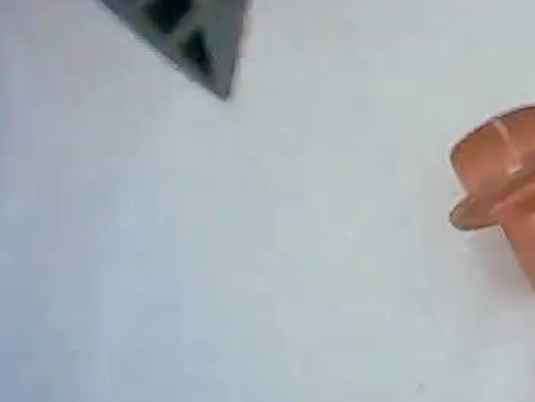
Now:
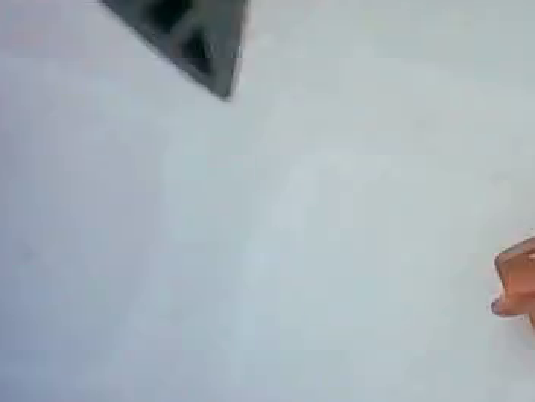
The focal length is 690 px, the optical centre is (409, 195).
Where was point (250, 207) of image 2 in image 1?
[206, 232]
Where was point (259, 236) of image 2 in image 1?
[225, 265]
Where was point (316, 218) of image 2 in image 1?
[294, 236]
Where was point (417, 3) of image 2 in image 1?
out of view
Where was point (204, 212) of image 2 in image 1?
[149, 244]
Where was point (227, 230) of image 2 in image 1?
[183, 262]
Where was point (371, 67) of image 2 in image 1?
[336, 29]
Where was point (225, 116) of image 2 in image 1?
[146, 121]
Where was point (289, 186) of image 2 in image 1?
[251, 201]
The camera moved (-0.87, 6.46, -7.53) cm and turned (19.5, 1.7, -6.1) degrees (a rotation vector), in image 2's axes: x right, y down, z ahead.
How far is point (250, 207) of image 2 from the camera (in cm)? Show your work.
Match in image 1: (206, 232)
Lens distortion: small
Without the rotation = (206, 232) rotated by (-19.5, -1.7, 6.1) degrees = (151, 457)
Disparity in y = 457 - 207 = 250 px
Pixels from centre = 457 - 195 = 262 px
Depth = (focal length * move down - pixels from centre * move ahead) / disparity = (690 * 6.46 - 262 * (-7.53)) / 250 = (4457.4 - (-1972.86)) / 250 = 6430.26 / 250 = 25.7 cm
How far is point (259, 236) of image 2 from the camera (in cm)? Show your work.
Match in image 1: (225, 265)
Lens distortion: small
Without the rotation = (225, 265) rotated by (-19.5, -1.7, 6.1) degrees = (164, 498)
Disparity in y = 498 - 236 = 262 px
Pixels from centre = 498 - 195 = 303 px
Depth = (focal length * move down - pixels from centre * move ahead) / disparity = (690 * 6.46 - 303 * (-7.53)) / 262 = (4457.4 - (-2281.59)) / 262 = 6738.99 / 262 = 25.7 cm
